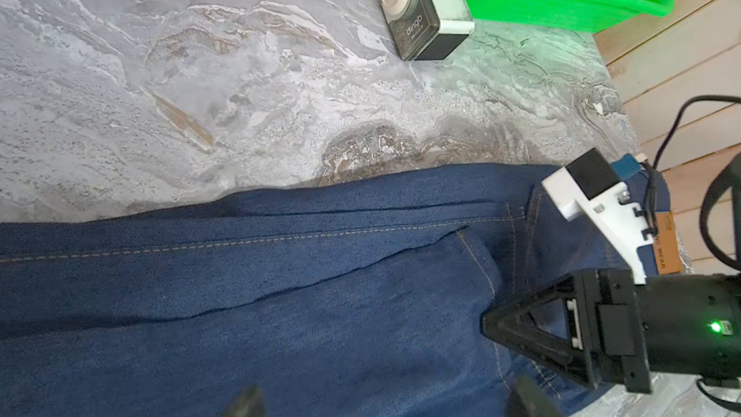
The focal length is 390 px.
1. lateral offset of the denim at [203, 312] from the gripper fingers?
left by 0.11 meters
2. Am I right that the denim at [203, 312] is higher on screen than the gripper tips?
yes
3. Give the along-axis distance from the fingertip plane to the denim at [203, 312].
~0.11 meters
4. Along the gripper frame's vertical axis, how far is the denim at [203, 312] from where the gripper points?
down by 0.08 meters
